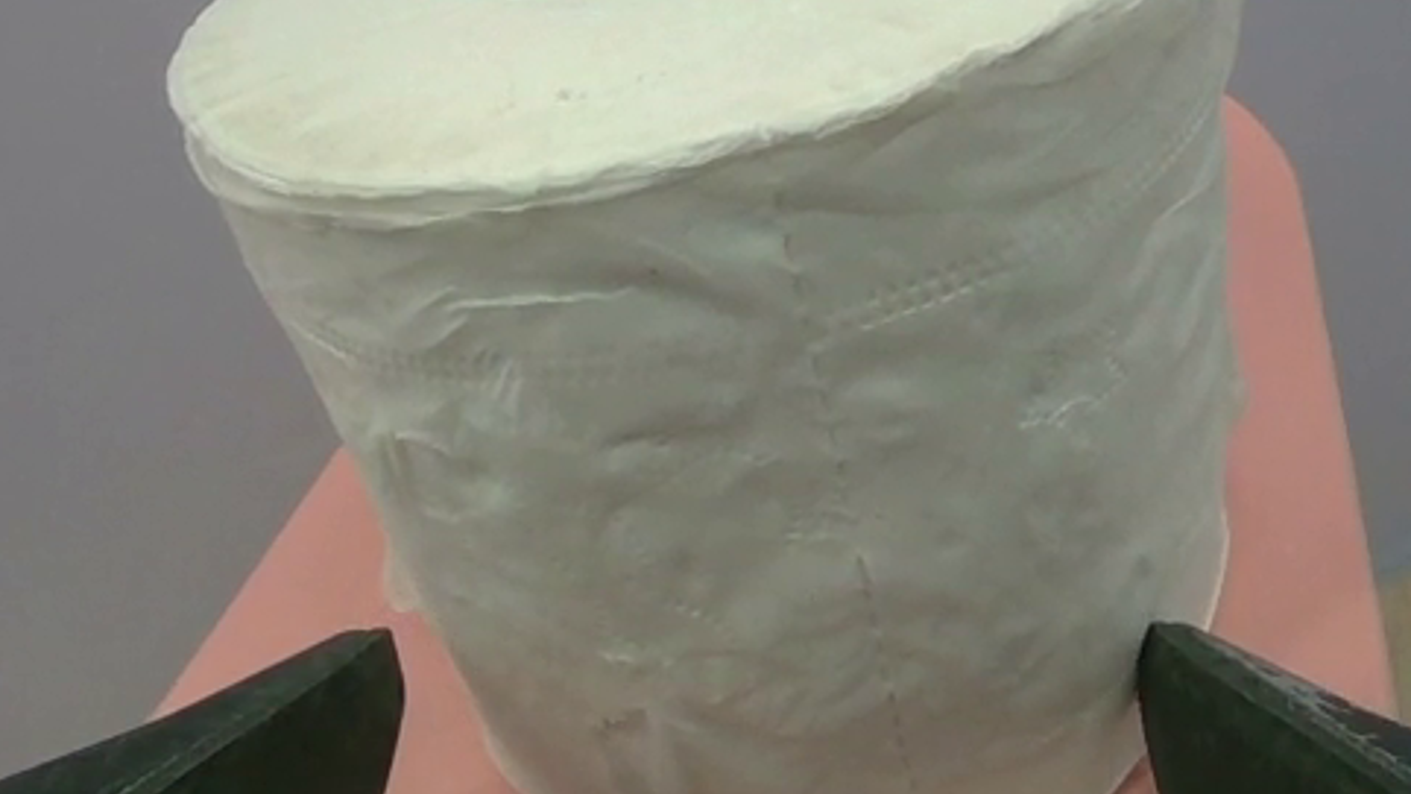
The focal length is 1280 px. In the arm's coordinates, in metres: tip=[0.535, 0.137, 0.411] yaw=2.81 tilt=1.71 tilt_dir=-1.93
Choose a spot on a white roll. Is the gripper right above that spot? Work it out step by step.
White roll: at (701, 118)
Going straight down, the gripper lands at: (760, 637)
Gap right in the image ≈ 0.012 m (measured in the arm's xy plane; from this camera angle, the point appears left of the landing spot)
Gap up in the image ≈ -0.017 m (measured in the arm's xy plane; from this camera angle, the point appears above the landing spot)
Image right, in the arm's axes = (cos(yaw), sin(yaw)) = (cos(2.81), sin(2.81)) = (-0.946, 0.326)
Image up, in the arm's axes = (-sin(yaw), cos(yaw)) = (-0.326, -0.946)
Move = gap right · image right + gap up · image up = 0.012 · (-0.946, 0.326) + (-0.017) · (-0.326, -0.946) = (-0.006, 0.020) m
Goal = tip + move = (0.535, 0.137) + (-0.006, 0.020) = (0.529, 0.157) m
Length of the move = √((-0.006)² + 0.020²) = 0.021 m
Lined up (within 0.02 m)? 0.021 ≥ 0.02, so no
